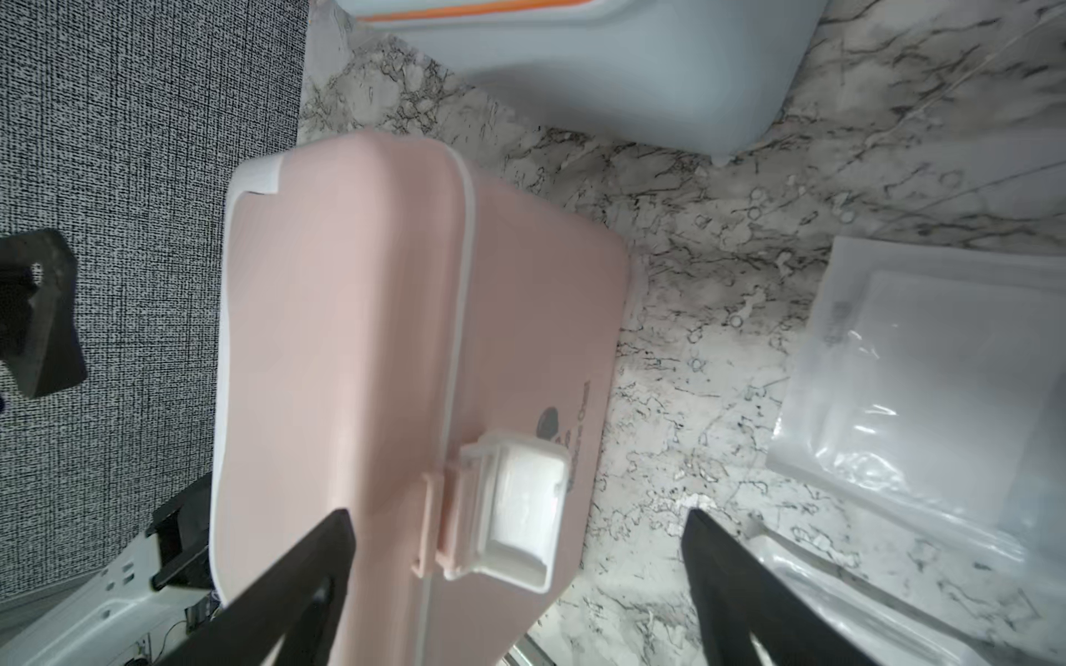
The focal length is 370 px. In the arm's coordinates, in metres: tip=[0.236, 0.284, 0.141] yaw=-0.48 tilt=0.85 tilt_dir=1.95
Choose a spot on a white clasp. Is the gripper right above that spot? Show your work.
White clasp: at (518, 507)
Where the gripper would land: (566, 509)
Gap right in the picture ≈ -0.015 m
Gap up in the picture ≈ -0.002 m
Picture right, in the arm's axes = (cos(yaw), sin(yaw)) = (cos(-0.48), sin(-0.48)) = (0.887, -0.462)
Picture up, in the arm's axes = (-sin(yaw), cos(yaw)) = (0.462, 0.887)
Move = gap right × picture right + gap up × picture up = -0.015 × (0.887, -0.462) + (-0.002) × (0.462, 0.887) = (-0.014, 0.005) m
New position = tip + move = (0.236, 0.284) + (-0.014, 0.005) = (0.222, 0.289) m
Distance to move = √((-0.014)² + 0.005²) = 0.015 m
Lined up (within 0.02 m)? 0.015 < 0.02, so yes
